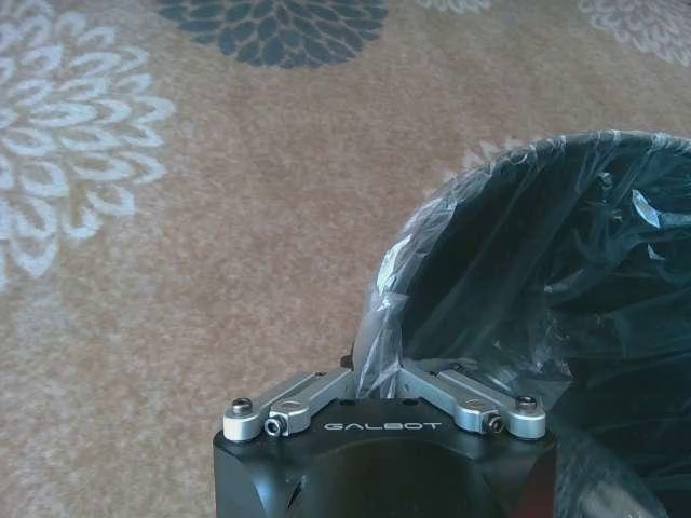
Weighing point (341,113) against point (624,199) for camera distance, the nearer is point (624,199).
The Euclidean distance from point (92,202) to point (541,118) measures 635 mm.
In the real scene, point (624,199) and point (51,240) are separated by 484 mm, point to point.
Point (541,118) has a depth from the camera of 663 mm.
